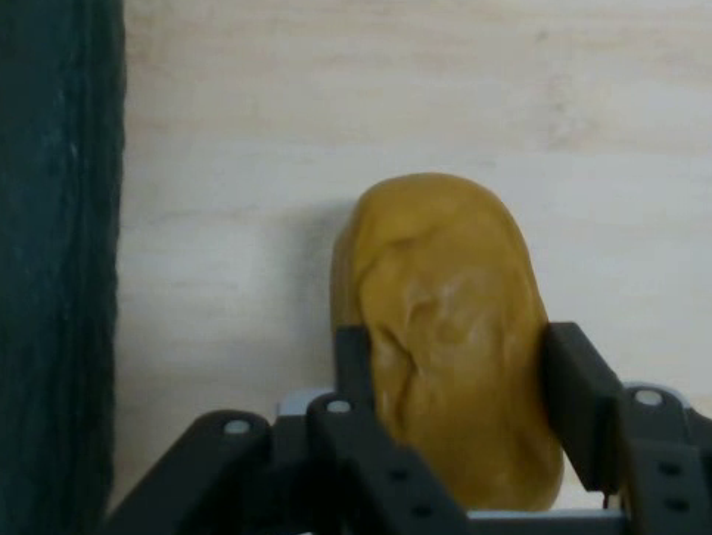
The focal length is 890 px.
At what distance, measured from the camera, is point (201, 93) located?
26.8 centimetres

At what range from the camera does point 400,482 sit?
0.118 m

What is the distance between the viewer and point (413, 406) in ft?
0.603

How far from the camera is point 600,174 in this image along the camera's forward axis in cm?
27.1

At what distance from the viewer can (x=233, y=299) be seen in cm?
25.5

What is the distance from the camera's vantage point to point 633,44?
0.281 metres

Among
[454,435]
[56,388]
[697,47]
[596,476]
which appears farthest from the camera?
[697,47]

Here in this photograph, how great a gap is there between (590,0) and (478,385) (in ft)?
0.499

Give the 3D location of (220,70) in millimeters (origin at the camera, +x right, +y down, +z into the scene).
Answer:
(-41, -60, 270)

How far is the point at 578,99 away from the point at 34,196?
0.161 m

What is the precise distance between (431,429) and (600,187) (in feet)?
0.388

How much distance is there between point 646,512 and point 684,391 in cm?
15.7

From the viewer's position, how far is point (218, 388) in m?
0.248

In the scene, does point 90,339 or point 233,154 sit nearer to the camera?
point 90,339

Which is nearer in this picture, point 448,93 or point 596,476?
point 596,476

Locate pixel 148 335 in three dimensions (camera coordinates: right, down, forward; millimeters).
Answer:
(-59, 19, 250)

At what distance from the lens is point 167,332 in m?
0.251

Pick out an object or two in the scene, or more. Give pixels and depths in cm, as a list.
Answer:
- yellow-brown potato (453,333): 19.0 cm
- wooden board (667,96): 27.8 cm
- cucumber (46,271): 22.0 cm
